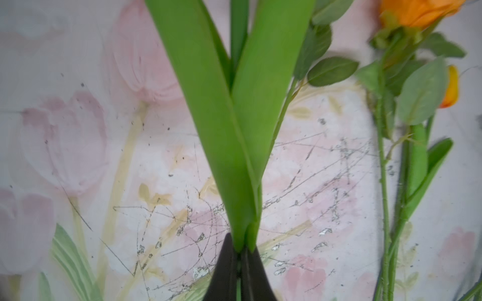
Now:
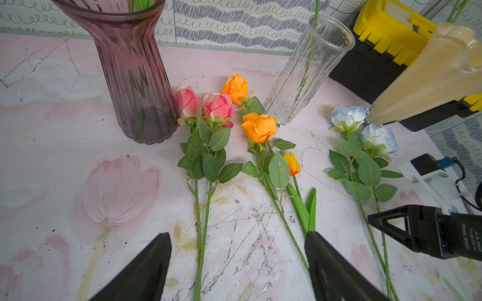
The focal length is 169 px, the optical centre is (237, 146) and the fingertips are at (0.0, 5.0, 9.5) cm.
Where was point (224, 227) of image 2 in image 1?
[294, 150]
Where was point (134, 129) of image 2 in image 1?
out of view
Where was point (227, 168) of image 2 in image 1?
[328, 63]
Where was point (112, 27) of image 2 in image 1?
out of view
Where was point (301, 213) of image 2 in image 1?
[414, 169]
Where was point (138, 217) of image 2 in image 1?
[182, 102]
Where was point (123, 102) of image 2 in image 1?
out of view
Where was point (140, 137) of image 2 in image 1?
out of view
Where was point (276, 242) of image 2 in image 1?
[356, 191]
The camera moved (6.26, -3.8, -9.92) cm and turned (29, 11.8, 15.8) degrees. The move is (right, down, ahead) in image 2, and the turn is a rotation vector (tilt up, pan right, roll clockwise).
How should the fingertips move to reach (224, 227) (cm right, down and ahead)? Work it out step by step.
Same point in image 1: (294, 150)
Lens distortion: small
With the camera's turn undone = (294, 150) rotated by (-29, -11.8, -15.8) degrees = (273, 228)
Parallax in x = 273 − 224 = 49 px
Pixels from centre = 273 − 237 = 36 px
Depth = (focal length × move right − pixels from centre × move ahead) / parallax = (169 × 6.26 − 36 × (-9.92)) / 49 = (1057.94 − (-357.12)) / 49 = 1415.06 / 49 = 28.9 cm
Right of the camera ≈ -2.3 cm
Down from the camera ≈ 13.0 cm
Offset = (right, down, depth) − fingertips = (-2.3, 13.0, 28.9) − (0.0, 5.0, 9.5) = (-2.3, 8.0, 19.4) cm
If I closed now, would that point be between the fingertips? no
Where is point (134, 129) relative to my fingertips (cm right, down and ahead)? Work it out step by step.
Same point in image 1: out of view, so can't triangulate
Depth ≈ 26.9 cm
Right of the camera ≈ -16.4 cm
Down from the camera ≈ -2.5 cm
Offset = (right, down, depth) − fingertips = (-16.4, -2.5, 26.9) − (0.0, 5.0, 9.5) = (-16.4, -7.5, 17.4) cm
If I closed now, would that point be between the fingertips? no
